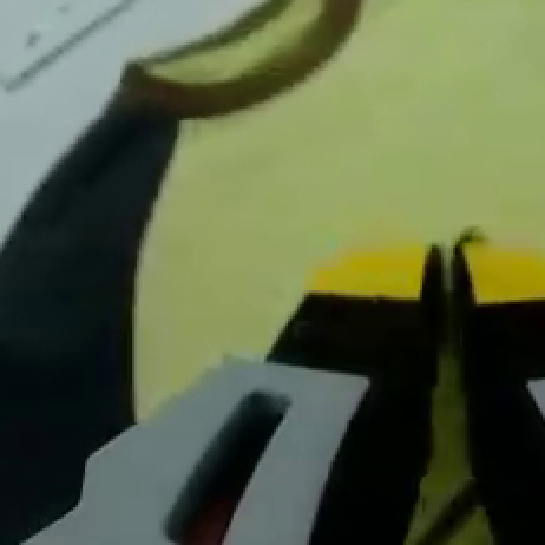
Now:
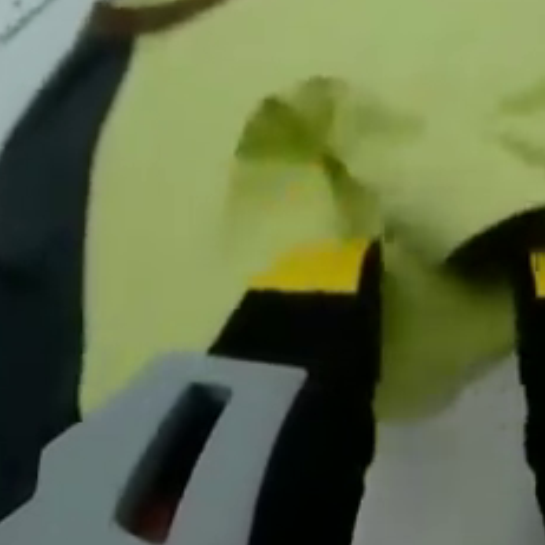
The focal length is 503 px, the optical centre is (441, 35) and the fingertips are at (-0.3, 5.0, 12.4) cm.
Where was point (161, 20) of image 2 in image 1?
[210, 103]
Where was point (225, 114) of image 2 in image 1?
[291, 235]
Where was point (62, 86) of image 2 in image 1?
[87, 167]
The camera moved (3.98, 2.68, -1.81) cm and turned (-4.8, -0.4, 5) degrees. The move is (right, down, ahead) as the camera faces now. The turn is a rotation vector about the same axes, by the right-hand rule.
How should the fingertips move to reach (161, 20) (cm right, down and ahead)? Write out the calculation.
Same point in image 1: (210, 103)
Lens distortion: too large to triangulate
Depth ≈ 20.9 cm
Right of the camera ≈ -13.1 cm
Down from the camera ≈ -0.7 cm
Offset = (right, down, depth) − fingertips = (-13.1, -0.7, 20.9) − (-0.3, 5.0, 12.4) = (-12.8, -5.7, 8.5) cm
Would the fingertips close on that exact spot? no
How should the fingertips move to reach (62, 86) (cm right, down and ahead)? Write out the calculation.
Same point in image 1: (87, 167)
Lens distortion: too large to triangulate
Depth ≈ 18.5 cm
Right of the camera ≈ -17.7 cm
Down from the camera ≈ 2.4 cm
Offset = (right, down, depth) − fingertips = (-17.7, 2.4, 18.5) − (-0.3, 5.0, 12.4) = (-17.4, -2.6, 6.1) cm
Would the fingertips close on that exact spot? no
